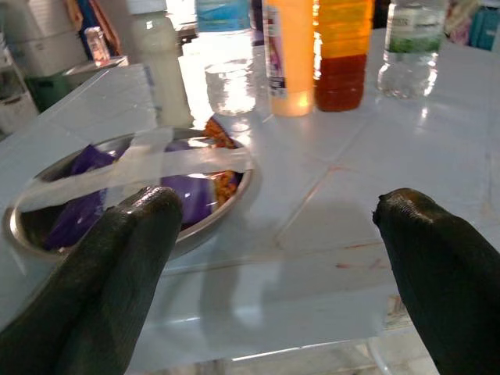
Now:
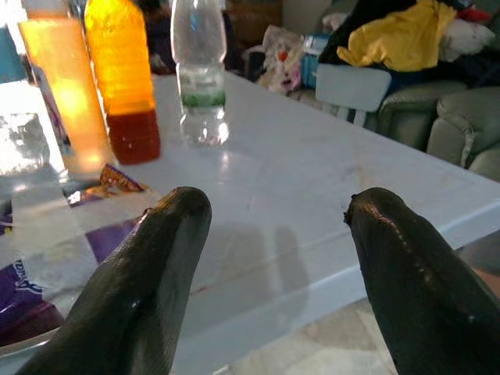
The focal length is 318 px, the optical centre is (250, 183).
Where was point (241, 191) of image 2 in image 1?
[476, 143]
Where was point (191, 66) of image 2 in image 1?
[411, 5]
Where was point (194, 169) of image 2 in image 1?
[402, 119]
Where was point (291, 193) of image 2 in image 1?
out of view
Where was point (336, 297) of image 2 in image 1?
out of view
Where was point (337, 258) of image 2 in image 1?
out of view
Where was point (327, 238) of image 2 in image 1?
out of view
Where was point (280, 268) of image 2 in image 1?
out of view
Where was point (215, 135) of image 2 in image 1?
[421, 86]
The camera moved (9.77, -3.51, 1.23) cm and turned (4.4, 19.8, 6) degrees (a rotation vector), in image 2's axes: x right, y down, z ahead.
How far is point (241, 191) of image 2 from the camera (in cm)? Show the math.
Same point in image 1: (476, 143)
Lens distortion: small
Corrected for the turn = (476, 143) rotated by (-4.4, -19.8, -6) degrees = (335, 158)
Shift in x = 335 - 241 = 94 px
Pixels from centre = 335 - 250 = 85 px
Depth = (focal length · move right - pixels from centre · move ahead) / shift = (318 · 9.77 - 85 · 1.23) / 94 = (3106.86 - 104.55) / 94 = 3002.31 / 94 = 31.9 cm
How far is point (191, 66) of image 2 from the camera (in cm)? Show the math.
Same point in image 1: (411, 5)
Lens distortion: small
Corrected for the turn = (411, 5) rotated by (-4.4, -19.8, -6) degrees = (271, 42)
Shift in x = 271 - 191 = 80 px
Pixels from centre = 271 - 250 = 21 px
Depth = (focal length · move right - pixels from centre · move ahead) / shift = (318 · 9.77 - 21 · 1.23) / 80 = (3106.86 - 25.83) / 80 = 3081.03 / 80 = 38.5 cm
